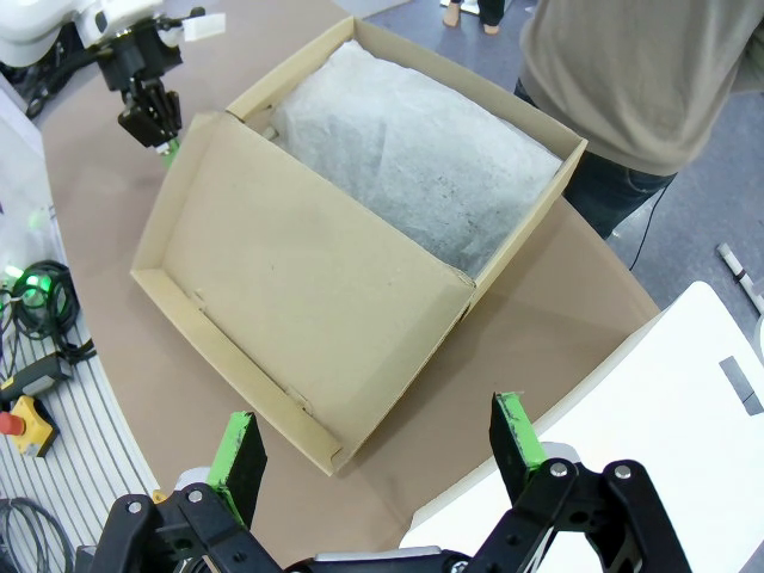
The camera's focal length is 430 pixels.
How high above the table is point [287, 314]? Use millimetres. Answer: roughly 42 mm
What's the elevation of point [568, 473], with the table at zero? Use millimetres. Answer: roughly 343 mm
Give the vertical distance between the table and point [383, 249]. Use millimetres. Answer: roughly 107 mm
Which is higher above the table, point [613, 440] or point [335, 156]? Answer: point [335, 156]
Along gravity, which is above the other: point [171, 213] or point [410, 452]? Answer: point [171, 213]
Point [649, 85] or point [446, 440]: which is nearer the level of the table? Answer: point [446, 440]
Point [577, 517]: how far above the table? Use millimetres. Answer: roughly 340 mm
